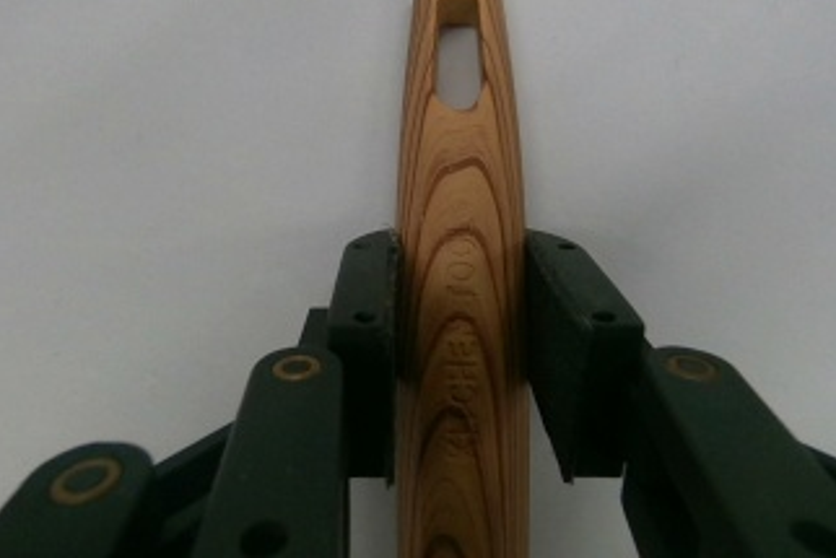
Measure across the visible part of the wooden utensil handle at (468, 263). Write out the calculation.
Actual size: about 1.8 cm
Edge pixels: (406, 263), (520, 263)
Apparent size = 520 - 406 = 114 px
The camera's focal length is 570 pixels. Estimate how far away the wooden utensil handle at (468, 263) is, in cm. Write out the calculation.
Distance = focal length * actual size / apparent size = 570 * 1.8 / 114 = 9.0 cm
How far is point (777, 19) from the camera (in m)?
0.11
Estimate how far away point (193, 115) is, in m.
0.11
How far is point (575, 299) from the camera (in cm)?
7.5
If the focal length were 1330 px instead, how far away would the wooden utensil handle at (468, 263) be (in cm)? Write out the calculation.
Distance = focal length * actual size / apparent size = 1330 * 1.8 / 114 = 21.0 cm
